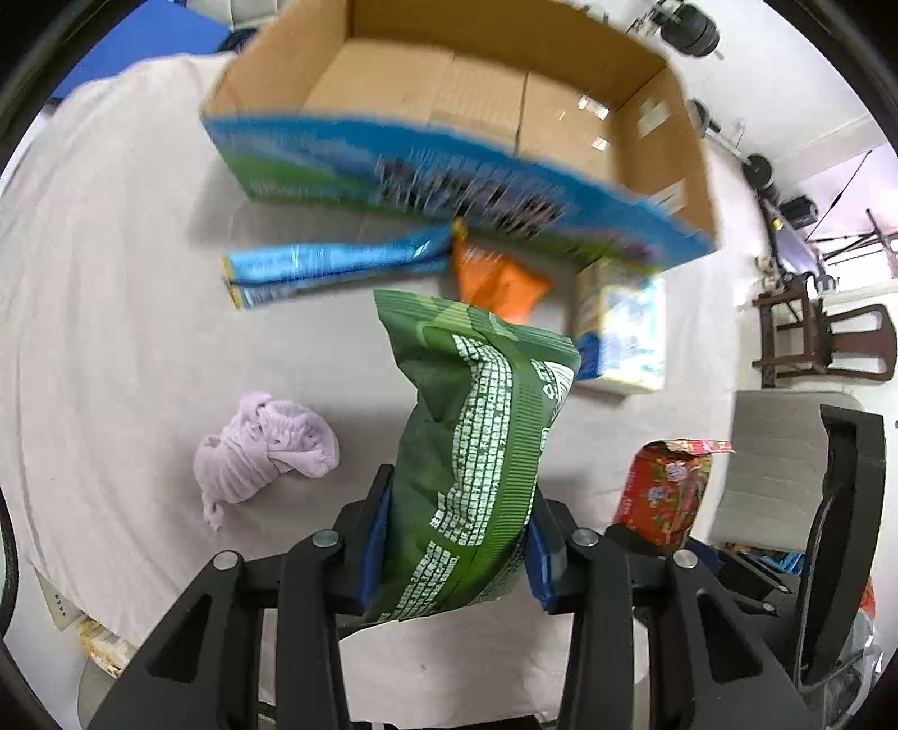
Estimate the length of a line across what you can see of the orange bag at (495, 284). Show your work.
Actual size ~ 5.4 cm
Edges: (451, 255), (533, 310)
Apparent size = sqrt((533 - 451)**2 + (310 - 255)**2) = 99 px
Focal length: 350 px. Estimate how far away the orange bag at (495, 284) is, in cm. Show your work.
Depth = focal length * actual size / apparent size = 350 * 5.4 / 99 = 19.1 cm
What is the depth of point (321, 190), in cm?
14.9
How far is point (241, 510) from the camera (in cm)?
14.9
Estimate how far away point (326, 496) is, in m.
0.160
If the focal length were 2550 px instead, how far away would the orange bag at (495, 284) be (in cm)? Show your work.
Depth = focal length * actual size / apparent size = 2550 * 5.4 / 99 = 139.1 cm
